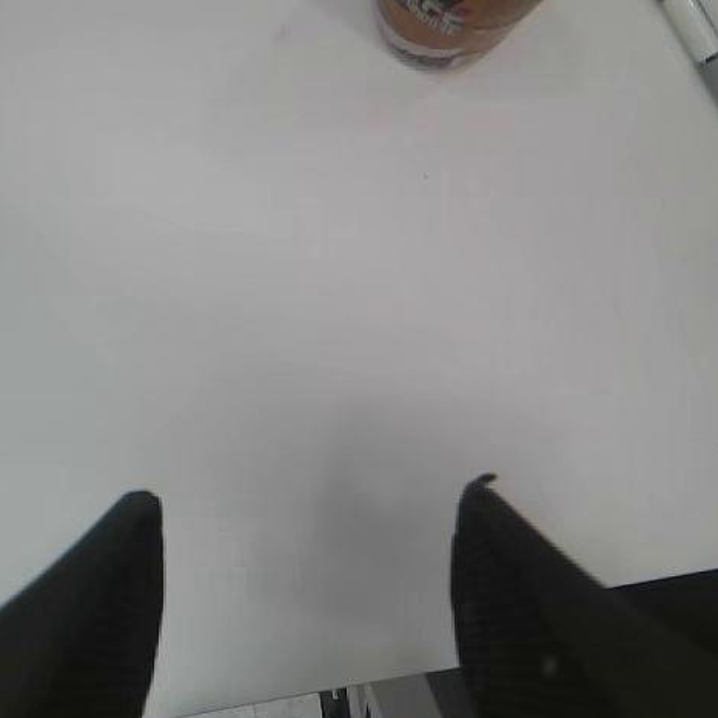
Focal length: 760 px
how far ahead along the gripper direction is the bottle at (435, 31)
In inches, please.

7.7 in

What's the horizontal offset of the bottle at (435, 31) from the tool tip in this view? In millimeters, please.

right 47 mm

